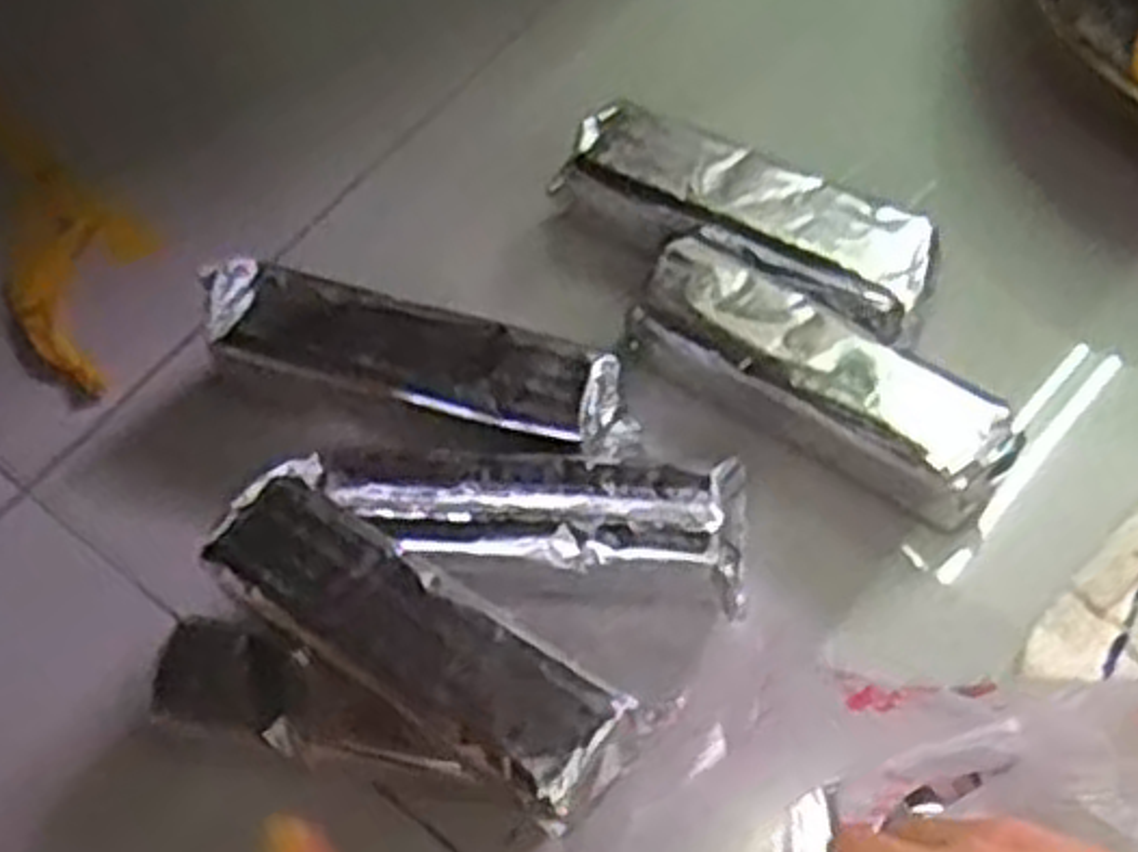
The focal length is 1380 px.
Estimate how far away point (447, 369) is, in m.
0.551
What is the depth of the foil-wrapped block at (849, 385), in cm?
57.5
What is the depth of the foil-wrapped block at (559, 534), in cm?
55.1
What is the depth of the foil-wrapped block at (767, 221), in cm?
59.7
